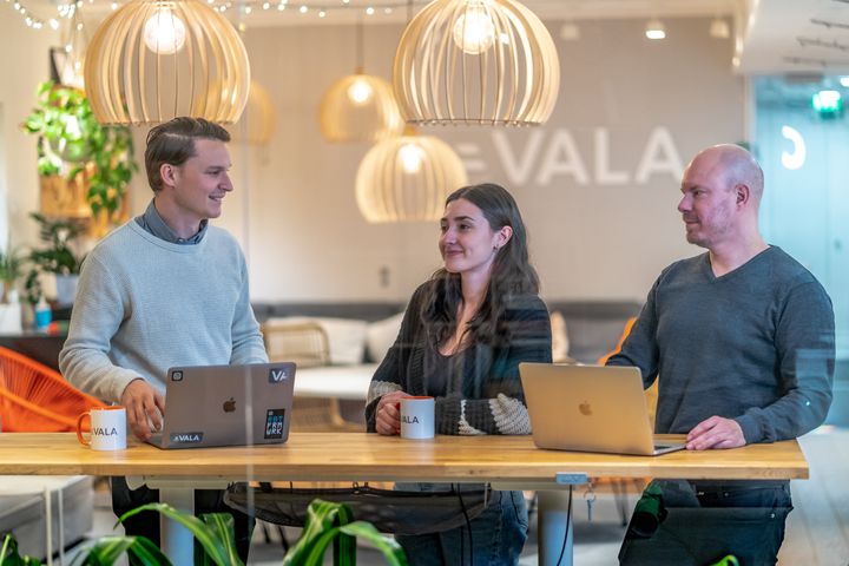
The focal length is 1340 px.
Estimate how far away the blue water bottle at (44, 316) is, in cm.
672.3
